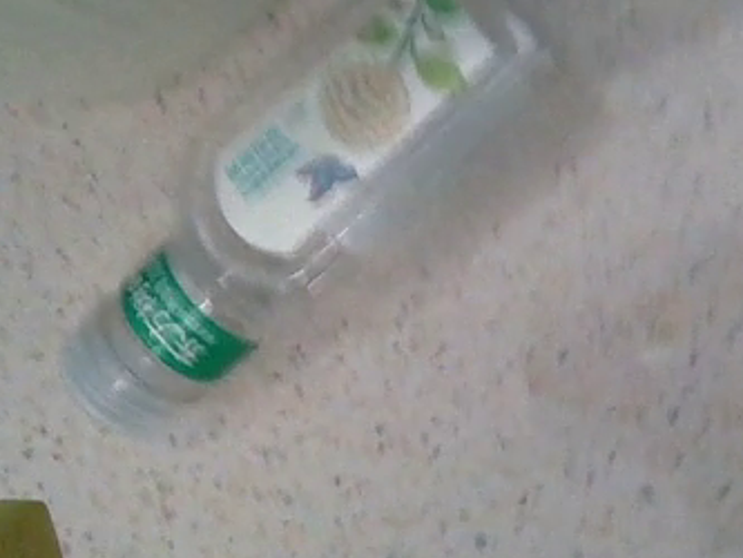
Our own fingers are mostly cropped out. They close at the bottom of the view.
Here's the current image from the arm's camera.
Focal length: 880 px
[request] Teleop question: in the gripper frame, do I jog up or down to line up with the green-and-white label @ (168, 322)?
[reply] Down
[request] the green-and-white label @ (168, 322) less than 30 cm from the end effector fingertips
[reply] Yes
